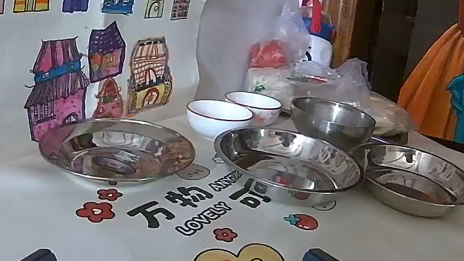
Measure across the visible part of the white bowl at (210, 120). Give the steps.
Actual size ≈ 8.1 cm
Opposite edges: (188, 120), (251, 120)
Size in the image = 251 - 188 = 63 px
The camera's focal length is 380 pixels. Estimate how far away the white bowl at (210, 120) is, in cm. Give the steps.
Depth = focal length * actual size / size in the image = 380 * 8.1 / 63 = 48.9 cm
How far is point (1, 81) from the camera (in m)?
0.34
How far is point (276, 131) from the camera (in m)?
0.46
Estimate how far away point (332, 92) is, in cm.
59.2
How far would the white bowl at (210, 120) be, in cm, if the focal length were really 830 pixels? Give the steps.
Depth = focal length * actual size / size in the image = 830 * 8.1 / 63 = 106.7 cm
